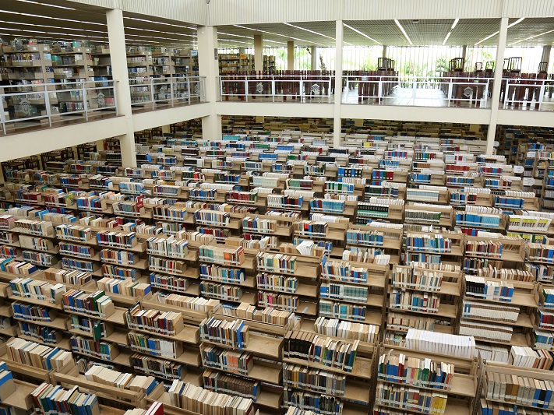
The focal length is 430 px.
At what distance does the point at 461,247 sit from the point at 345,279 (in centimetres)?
243

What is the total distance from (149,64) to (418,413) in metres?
14.5

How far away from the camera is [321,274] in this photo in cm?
640

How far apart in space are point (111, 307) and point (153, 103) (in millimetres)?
8767

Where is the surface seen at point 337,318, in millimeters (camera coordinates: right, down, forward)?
(905, 1656, 6356)

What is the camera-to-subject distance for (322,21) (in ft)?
46.1

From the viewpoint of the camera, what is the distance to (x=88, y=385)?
175 inches

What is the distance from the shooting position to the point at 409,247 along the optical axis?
290 inches

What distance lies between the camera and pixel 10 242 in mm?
8441

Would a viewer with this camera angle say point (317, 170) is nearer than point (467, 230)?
No

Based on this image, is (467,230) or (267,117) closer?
(467,230)

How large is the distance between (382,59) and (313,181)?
13446 millimetres

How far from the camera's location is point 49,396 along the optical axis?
4.30 m

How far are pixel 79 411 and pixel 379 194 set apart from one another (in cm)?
714

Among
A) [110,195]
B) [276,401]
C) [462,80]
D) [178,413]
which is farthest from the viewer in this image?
[462,80]

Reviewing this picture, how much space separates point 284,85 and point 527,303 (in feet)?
37.5

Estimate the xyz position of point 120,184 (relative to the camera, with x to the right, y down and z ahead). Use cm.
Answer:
(-365, -53, 1009)

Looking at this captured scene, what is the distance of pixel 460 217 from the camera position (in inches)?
322

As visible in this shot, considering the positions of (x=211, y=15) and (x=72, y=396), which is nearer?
(x=72, y=396)

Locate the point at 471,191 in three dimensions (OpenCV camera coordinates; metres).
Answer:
(4.20, -0.35, 9.15)

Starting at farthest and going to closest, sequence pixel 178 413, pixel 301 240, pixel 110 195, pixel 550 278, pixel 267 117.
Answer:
pixel 267 117
pixel 110 195
pixel 301 240
pixel 550 278
pixel 178 413

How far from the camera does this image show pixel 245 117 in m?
20.9

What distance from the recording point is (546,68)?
836 inches
